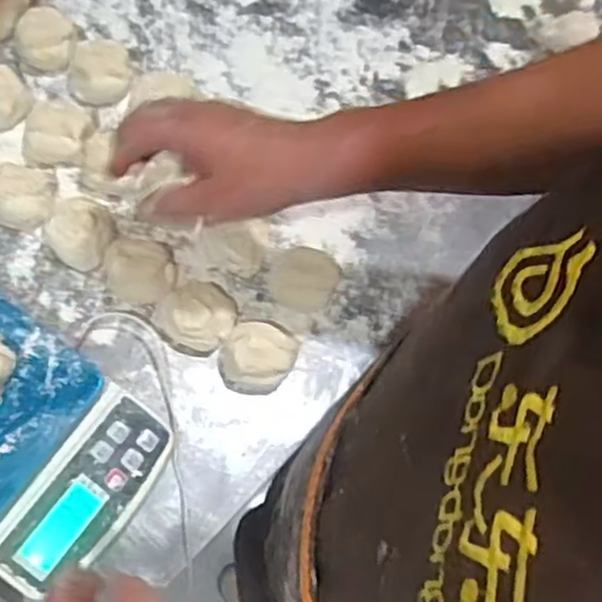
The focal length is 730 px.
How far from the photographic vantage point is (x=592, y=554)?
8.57 inches

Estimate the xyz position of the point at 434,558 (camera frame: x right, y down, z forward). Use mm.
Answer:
(49, 97, 273)

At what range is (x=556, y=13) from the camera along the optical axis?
740 millimetres

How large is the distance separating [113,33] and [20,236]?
0.699 ft

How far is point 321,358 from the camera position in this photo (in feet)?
1.91

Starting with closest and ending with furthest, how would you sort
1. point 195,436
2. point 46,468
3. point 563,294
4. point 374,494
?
point 563,294, point 374,494, point 46,468, point 195,436

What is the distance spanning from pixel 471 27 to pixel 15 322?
0.48 meters

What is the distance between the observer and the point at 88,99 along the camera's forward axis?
637mm

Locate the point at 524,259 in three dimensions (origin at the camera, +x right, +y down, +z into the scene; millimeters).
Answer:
(84, -13, 313)

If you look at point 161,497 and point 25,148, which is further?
point 25,148

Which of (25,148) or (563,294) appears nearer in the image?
(563,294)

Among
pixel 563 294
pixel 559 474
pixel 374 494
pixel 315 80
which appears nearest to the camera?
pixel 559 474

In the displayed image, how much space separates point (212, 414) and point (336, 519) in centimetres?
19.1

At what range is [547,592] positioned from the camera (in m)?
0.23

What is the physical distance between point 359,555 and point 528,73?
0.27m

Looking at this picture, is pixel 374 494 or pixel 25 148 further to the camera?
pixel 25 148

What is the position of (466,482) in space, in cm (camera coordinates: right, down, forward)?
(6.0, 6.9, 27.8)

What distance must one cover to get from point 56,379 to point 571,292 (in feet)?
1.12

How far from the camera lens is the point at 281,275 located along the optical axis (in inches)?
22.55

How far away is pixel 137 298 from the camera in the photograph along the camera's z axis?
56.8 centimetres

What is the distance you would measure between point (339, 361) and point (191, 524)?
0.17 m

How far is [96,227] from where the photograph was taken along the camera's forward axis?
22.30 inches

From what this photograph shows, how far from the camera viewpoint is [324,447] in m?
0.44
